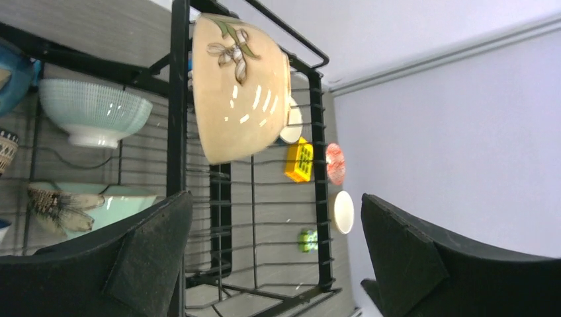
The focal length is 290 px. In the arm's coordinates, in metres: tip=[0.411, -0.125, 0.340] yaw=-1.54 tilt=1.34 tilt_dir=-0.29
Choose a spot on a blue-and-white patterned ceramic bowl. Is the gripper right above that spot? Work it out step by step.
Blue-and-white patterned ceramic bowl: pixel (16, 66)
Spot straight below the gripper: (65, 225)
Offset right in the image ≈ -0.089 m
Offset up in the image ≈ 0.124 m
Image right, in the arm's axes = (cos(yaw), sin(yaw)) = (cos(-1.54), sin(-1.54)) = (0.031, -1.000)
Image up, in the arm's axes = (-sin(yaw), cos(yaw)) = (1.000, 0.031)
Move = offset right × image right + offset up × image up = -0.089 × (0.031, -1.000) + 0.124 × (1.000, 0.031) = (0.121, 0.093) m
New position = tip + move = (0.411, -0.125) + (0.121, 0.093) = (0.532, -0.032) m
Length of the move = √(0.121² + 0.093²) = 0.153 m
Lined up (within 0.02 m)? 0.153 ≥ 0.02, so no
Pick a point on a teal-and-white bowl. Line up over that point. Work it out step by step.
Teal-and-white bowl: pixel (102, 113)
Spot straight below the gripper: (65, 225)
Offset right in the image ≈ -0.019 m (measured in the arm's xy plane; from this camera angle, the point appears right of the landing spot)
Offset up in the image ≈ 0.106 m
Image right, in the arm's axes = (cos(yaw), sin(yaw)) = (cos(-1.54), sin(-1.54)) = (0.031, -1.000)
Image up, in the arm's axes = (-sin(yaw), cos(yaw)) = (1.000, 0.031)
Move = offset right × image right + offset up × image up = -0.019 × (0.031, -1.000) + 0.106 × (1.000, 0.031) = (0.105, 0.022) m
New position = tip + move = (0.411, -0.125) + (0.105, 0.022) = (0.516, -0.103) m
Length of the move = √(0.105² + 0.022²) = 0.107 m
Lined up before moving (within 0.02 m)? 0.107 ≥ 0.02, so no
